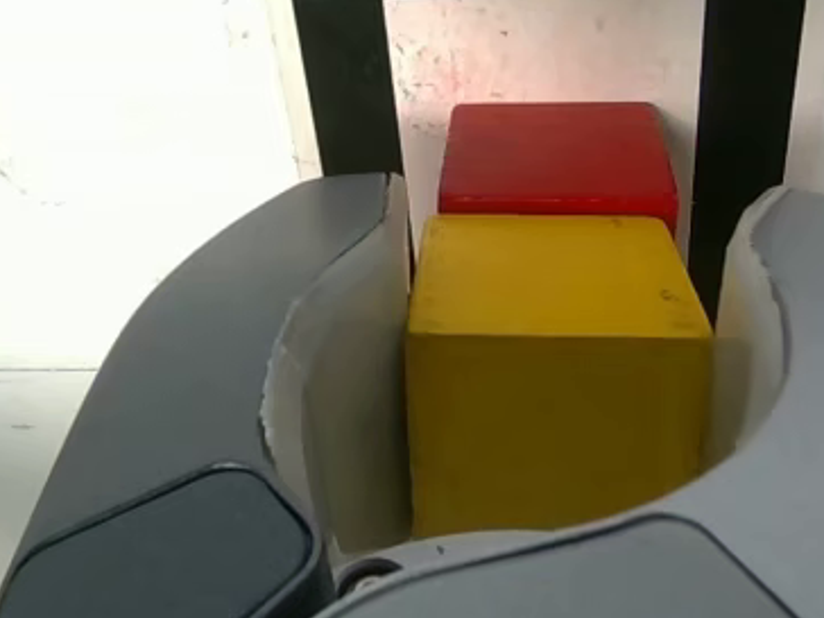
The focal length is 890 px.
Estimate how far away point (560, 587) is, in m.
0.06
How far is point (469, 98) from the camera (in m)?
0.18
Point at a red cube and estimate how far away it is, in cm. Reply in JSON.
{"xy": [555, 155], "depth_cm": 16.0}
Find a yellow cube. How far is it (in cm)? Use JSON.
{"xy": [551, 370], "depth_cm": 11.5}
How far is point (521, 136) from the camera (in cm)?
16.7
